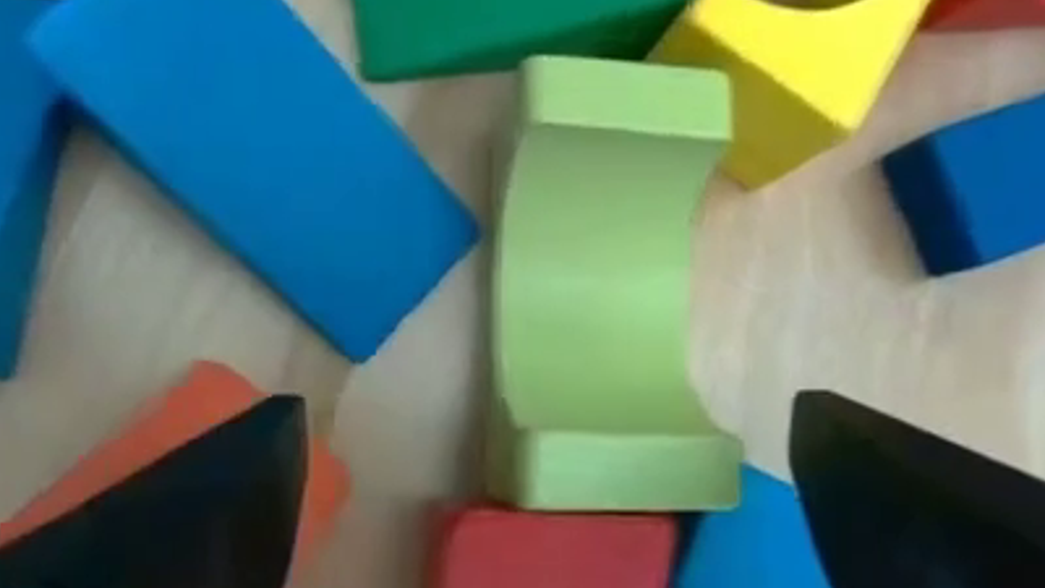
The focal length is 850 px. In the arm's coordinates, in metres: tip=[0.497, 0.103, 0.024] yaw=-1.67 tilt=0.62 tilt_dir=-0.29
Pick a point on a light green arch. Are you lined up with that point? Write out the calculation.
Light green arch: at (610, 283)
Where the gripper would land, going straight down: (549, 426)
Error right in the picture ≈ 0.012 m
Error up in the picture ≈ 0.022 m
Picture right, in the arm's axes = (cos(yaw), sin(yaw)) = (cos(-1.67), sin(-1.67)) = (-0.099, -0.995)
Picture up, in the arm's axes = (-sin(yaw), cos(yaw)) = (0.995, -0.099)
Move = error right · picture right + error up · picture up = 0.012 · (-0.099, -0.995) + 0.022 · (0.995, -0.099) = (0.021, -0.014) m
Goal = tip + move = (0.497, 0.103) + (0.021, -0.014) = (0.518, 0.089) m
Length of the move = √(0.021² + (-0.014)²) = 0.025 m
Lined up (within 0.02 m)? 0.025 ≥ 0.02, so no
